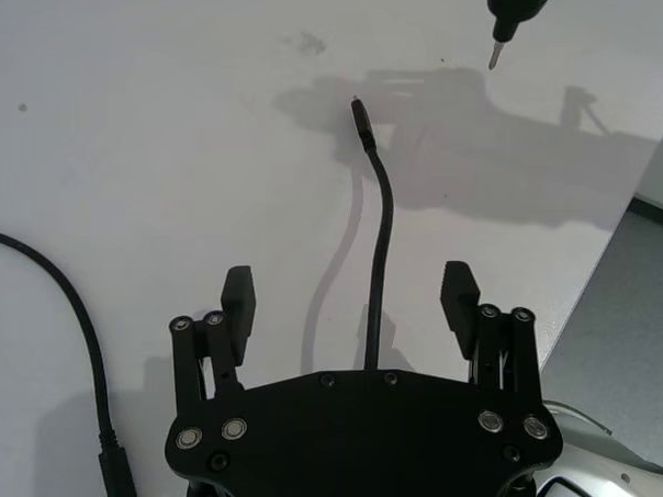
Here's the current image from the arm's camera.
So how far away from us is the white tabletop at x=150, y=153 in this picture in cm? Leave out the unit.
25.2

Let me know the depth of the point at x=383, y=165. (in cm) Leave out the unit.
24.0

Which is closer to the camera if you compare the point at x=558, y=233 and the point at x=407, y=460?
point at x=407, y=460

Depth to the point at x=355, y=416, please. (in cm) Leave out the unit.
10.2

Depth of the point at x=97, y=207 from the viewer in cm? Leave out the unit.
24.0

